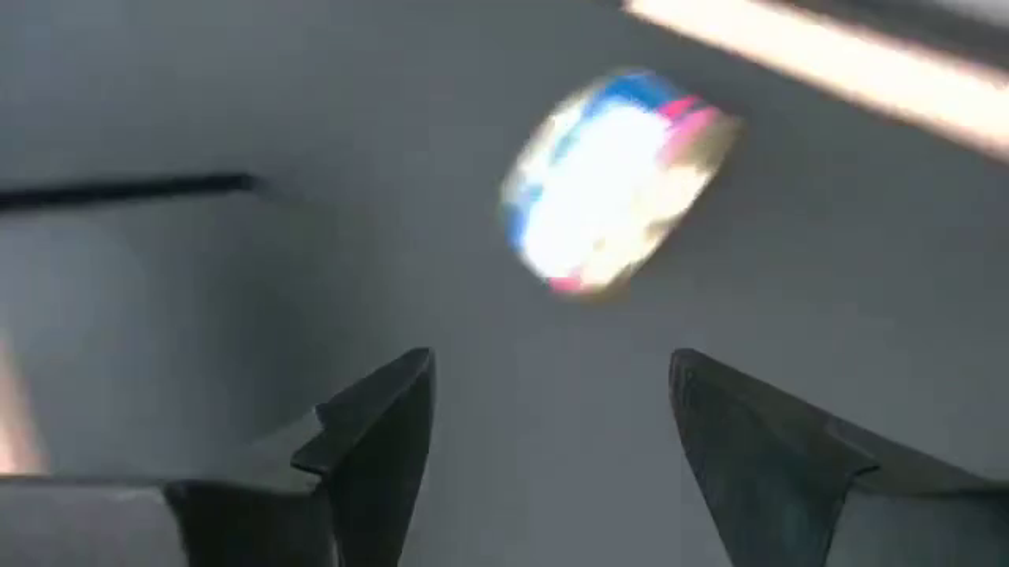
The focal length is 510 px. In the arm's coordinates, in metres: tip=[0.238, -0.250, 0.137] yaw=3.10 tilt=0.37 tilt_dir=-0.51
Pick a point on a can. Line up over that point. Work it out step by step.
Can: at (620, 180)
Where the gripper would land: (632, 276)
Offset right in the picture ≈ 0.004 m
Offset up in the picture ≈ 0.043 m
Picture right, in the arm's axes = (cos(yaw), sin(yaw)) = (cos(3.10), sin(3.10)) = (-0.999, 0.042)
Picture up, in the arm's axes = (-sin(yaw), cos(yaw)) = (-0.042, -0.999)
Move = offset right * picture right + offset up * picture up = 0.004 * (-0.999, 0.042) + 0.043 * (-0.042, -0.999) = (-0.006, -0.043) m
Goal = tip + move = (0.238, -0.250) + (-0.006, -0.043) = (0.232, -0.293) m
Length of the move = sqrt((-0.006)^2 + (-0.043)^2) = 0.043 m
Already lined up (within 0.02 m)? 0.043 >= 0.02, so no
